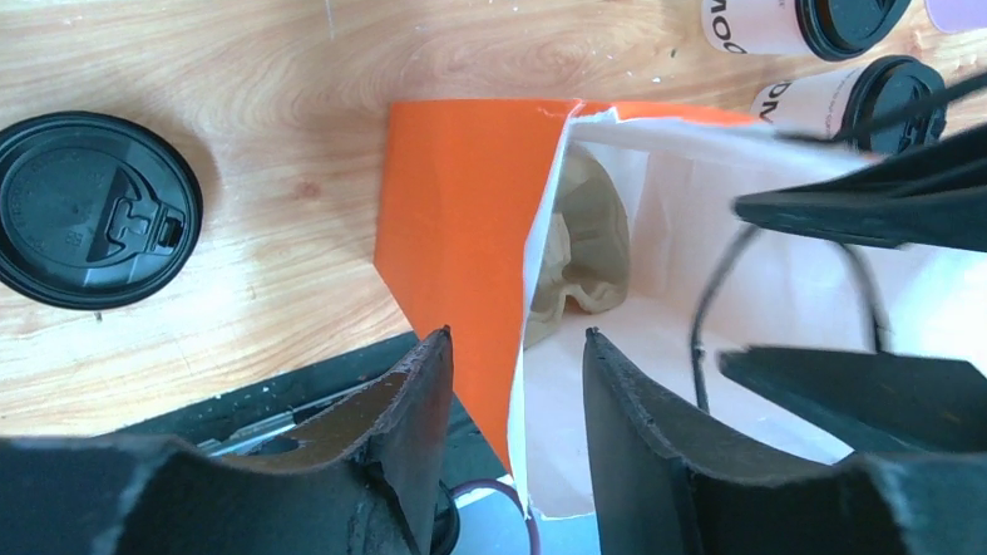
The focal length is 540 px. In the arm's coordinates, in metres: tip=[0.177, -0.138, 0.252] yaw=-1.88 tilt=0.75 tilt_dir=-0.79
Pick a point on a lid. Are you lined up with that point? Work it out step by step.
Lid: at (89, 187)
Where the gripper would land if lowered straight down: (385, 229)
Error right in the image: about -0.142 m
Error up in the image: about 0.028 m
Image right, in the arm's axes = (cos(yaw), sin(yaw)) = (cos(-1.88), sin(-1.88)) = (-0.304, -0.953)
Image up, in the arm's axes = (-sin(yaw), cos(yaw)) = (0.953, -0.304)
Move = error right * image right + error up * image up = -0.142 * (-0.304, -0.953) + 0.028 * (0.953, -0.304) = (0.070, 0.127) m
Target = tip + move = (0.177, -0.138) + (0.070, 0.127) = (0.247, -0.011) m
Distance to move = sqrt(0.070^2 + 0.127^2) = 0.145 m
Lined up (within 0.02 m)? 0.145 >= 0.02, so no
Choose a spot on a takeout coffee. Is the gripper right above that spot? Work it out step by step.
Takeout coffee: at (776, 11)
Where the gripper would land if lowered straight down: (385, 229)
Error right in the image: about 0.255 m
Error up in the image: about 0.141 m
Image right, in the arm's axes = (cos(yaw), sin(yaw)) = (cos(-1.88), sin(-1.88)) = (-0.304, -0.953)
Image up, in the arm's axes = (-sin(yaw), cos(yaw)) = (0.953, -0.304)
Move = error right * image right + error up * image up = 0.255 * (-0.304, -0.953) + 0.141 * (0.953, -0.304) = (0.057, -0.286) m
Target = tip + move = (0.177, -0.138) + (0.057, -0.286) = (0.234, -0.424) m
Distance to move = sqrt(0.057^2 + (-0.286)^2) = 0.292 m
Lined up (within 0.02 m)? 0.292 >= 0.02, so no
